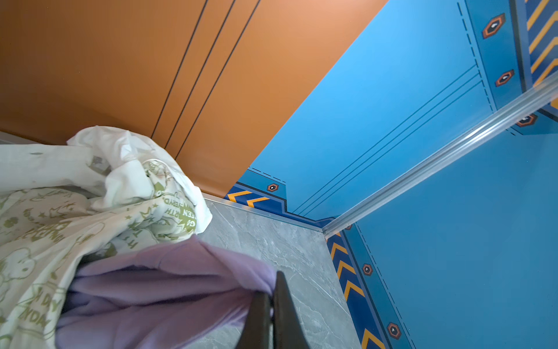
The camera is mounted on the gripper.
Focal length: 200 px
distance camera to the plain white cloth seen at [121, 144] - 278 mm
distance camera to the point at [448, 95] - 549 mm
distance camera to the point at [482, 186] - 637 mm
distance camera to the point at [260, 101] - 479 mm
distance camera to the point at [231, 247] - 596 mm
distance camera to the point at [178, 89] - 427 mm
